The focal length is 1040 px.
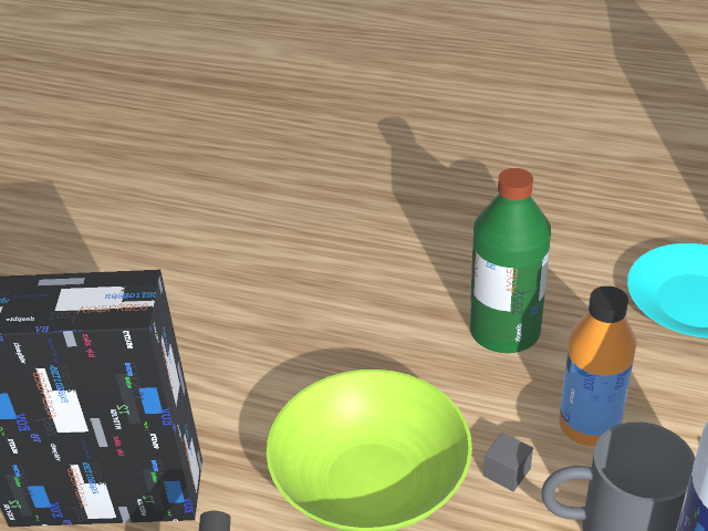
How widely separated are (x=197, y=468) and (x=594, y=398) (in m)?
0.341

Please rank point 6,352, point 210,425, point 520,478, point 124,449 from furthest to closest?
point 210,425 > point 520,478 > point 124,449 > point 6,352

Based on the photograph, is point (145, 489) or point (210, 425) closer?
point (145, 489)

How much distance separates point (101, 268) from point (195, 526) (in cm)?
36.3

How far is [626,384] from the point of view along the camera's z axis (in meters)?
0.872

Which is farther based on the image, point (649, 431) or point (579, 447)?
point (579, 447)

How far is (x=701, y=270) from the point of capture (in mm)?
1067

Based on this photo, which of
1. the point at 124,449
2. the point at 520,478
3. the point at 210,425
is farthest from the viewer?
the point at 210,425

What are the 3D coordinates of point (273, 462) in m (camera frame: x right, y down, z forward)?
(-0.066, 0.163, 0.857)

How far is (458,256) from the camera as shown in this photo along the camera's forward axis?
1.112 meters

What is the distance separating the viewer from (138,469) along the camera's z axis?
0.825 meters

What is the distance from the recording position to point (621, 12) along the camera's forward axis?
1.505 m

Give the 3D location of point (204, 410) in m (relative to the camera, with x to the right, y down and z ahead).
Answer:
(-0.138, 0.134, 0.962)

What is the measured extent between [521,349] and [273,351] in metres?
0.240

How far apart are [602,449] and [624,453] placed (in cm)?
3.2

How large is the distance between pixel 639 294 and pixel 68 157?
70.5 cm

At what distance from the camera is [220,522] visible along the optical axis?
0.720 meters

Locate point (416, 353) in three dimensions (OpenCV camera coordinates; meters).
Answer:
(0.060, 0.085, 1.005)

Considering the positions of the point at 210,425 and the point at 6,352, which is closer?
the point at 6,352

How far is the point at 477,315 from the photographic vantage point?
991mm

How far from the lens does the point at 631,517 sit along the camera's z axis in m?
0.775

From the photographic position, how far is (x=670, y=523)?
782 mm

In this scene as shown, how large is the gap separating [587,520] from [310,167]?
58.0 centimetres
